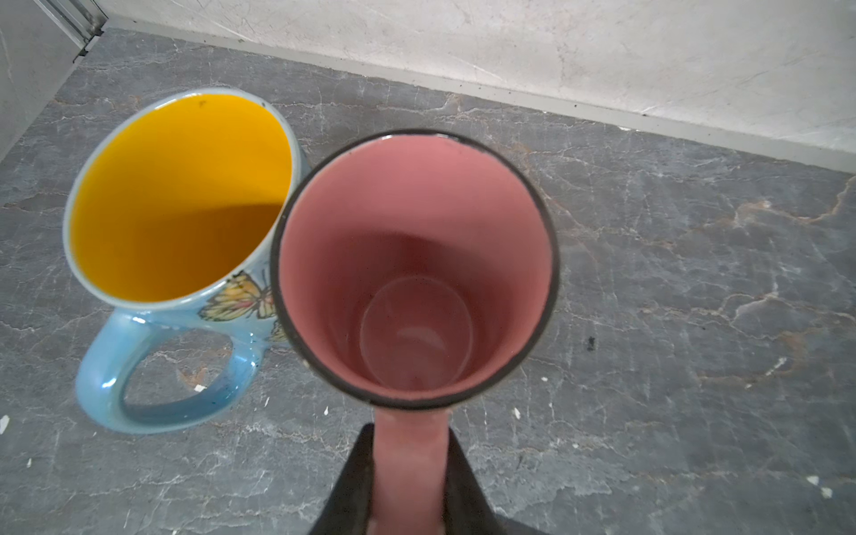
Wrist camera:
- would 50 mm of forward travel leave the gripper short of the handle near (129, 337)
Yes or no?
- no
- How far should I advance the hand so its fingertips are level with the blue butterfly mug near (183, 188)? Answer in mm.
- around 81 mm
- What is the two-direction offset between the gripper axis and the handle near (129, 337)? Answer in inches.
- left: 3.8 in, up: 0.8 in
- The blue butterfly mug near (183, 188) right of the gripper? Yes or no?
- no
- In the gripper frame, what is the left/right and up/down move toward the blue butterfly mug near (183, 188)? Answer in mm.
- left: 104 mm, up: 55 mm
